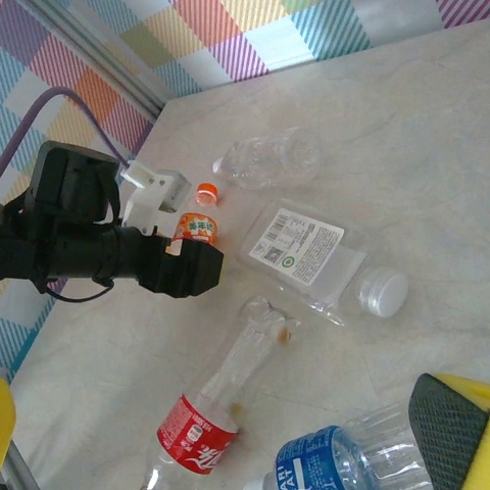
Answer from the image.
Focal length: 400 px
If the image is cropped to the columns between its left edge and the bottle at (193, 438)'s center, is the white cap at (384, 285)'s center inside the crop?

no

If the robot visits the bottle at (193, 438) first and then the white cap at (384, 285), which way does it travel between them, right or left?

right

